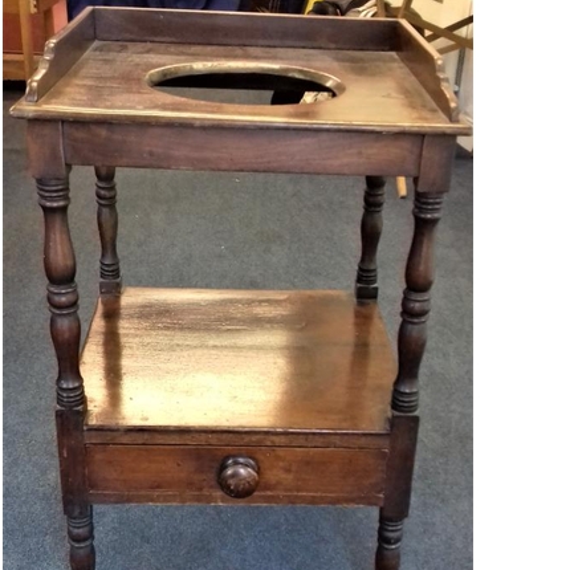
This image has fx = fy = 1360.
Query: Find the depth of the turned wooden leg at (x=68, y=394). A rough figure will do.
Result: I'd say 167 cm.
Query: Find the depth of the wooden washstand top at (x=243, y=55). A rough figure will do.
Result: I'd say 184 cm.
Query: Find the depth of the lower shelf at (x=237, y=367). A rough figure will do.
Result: I'd say 183 cm.
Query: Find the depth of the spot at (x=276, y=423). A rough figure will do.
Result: I'd say 171 cm.
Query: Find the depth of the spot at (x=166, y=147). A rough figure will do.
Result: I'd say 153 cm.
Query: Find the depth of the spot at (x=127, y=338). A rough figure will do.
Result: I'd say 190 cm.
